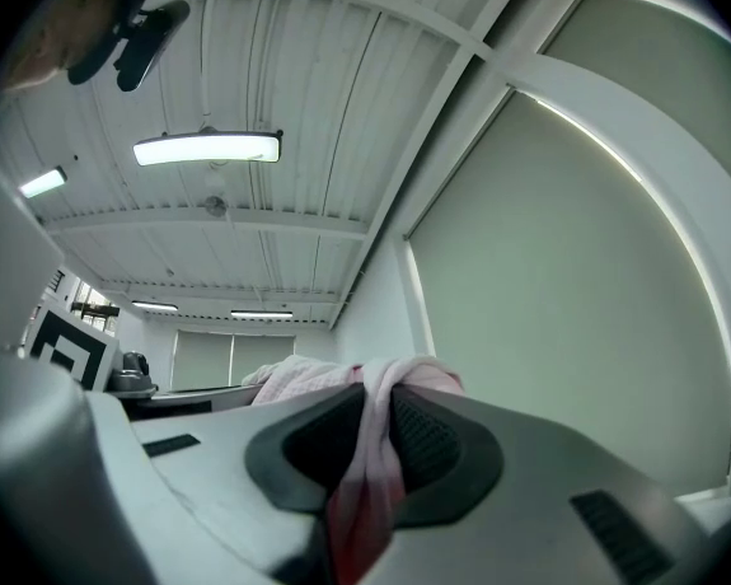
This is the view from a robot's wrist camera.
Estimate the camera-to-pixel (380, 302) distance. Around 2.15 m.
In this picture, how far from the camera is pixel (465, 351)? Around 1.13 m.
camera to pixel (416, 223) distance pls Around 1.76 m.
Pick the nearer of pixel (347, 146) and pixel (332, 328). Pixel (347, 146).
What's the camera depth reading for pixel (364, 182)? Around 1.69 m.
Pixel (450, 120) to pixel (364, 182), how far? Around 0.94 m.
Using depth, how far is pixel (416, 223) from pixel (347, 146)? Around 0.93 m.
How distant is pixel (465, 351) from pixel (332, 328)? Around 4.26 m.
